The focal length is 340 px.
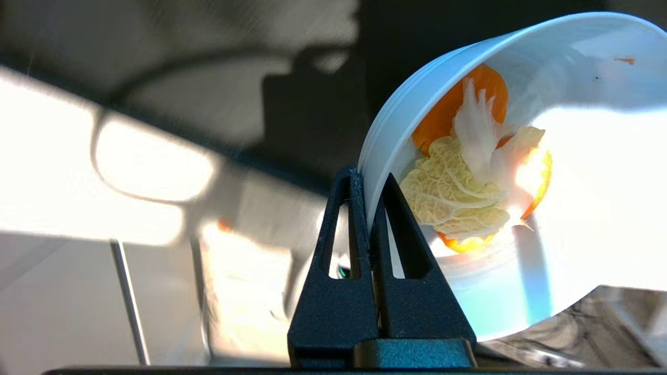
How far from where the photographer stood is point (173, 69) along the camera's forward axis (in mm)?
165

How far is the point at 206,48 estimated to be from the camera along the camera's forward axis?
16.0 cm

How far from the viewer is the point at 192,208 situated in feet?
0.67

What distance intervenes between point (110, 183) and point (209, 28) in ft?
0.36

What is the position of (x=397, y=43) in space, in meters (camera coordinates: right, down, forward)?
(0.029, -0.069, 0.158)

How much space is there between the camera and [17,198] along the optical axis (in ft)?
0.67

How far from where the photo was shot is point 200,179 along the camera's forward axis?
19.4 cm

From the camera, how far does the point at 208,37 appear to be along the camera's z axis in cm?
15.8

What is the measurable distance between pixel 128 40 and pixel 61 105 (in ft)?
0.18

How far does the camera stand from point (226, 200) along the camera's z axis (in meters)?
0.20

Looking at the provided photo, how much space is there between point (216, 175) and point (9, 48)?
0.11 m

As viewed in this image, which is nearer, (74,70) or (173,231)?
(74,70)

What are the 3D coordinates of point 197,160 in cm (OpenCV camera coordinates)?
(-7.7, -1.7, 18.8)

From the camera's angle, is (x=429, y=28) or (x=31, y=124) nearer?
(x=429, y=28)

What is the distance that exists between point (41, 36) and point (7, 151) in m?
0.07

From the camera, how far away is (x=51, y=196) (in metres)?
0.20
